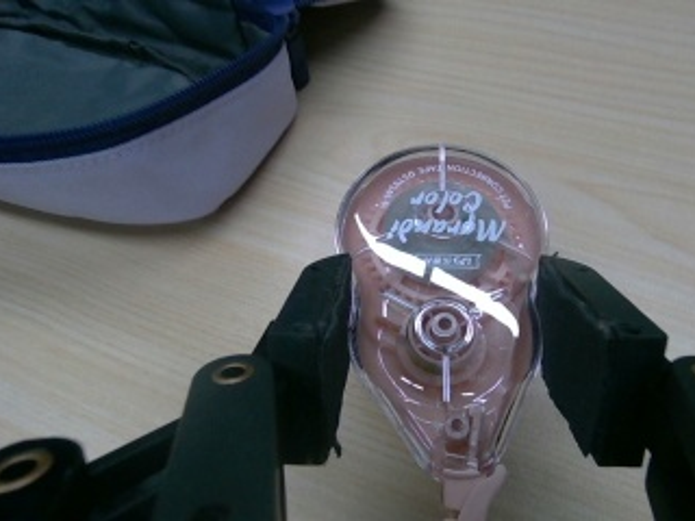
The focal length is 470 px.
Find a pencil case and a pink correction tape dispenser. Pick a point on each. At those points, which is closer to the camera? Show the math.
Pencil case: pixel (120, 100), depth ≈ 21.5 cm
Pink correction tape dispenser: pixel (439, 220), depth ≈ 9.8 cm
Depths: 9.8 < 21.5
Closer: pink correction tape dispenser
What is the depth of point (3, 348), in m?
0.155
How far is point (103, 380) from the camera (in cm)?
14.8
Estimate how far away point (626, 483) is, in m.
0.129
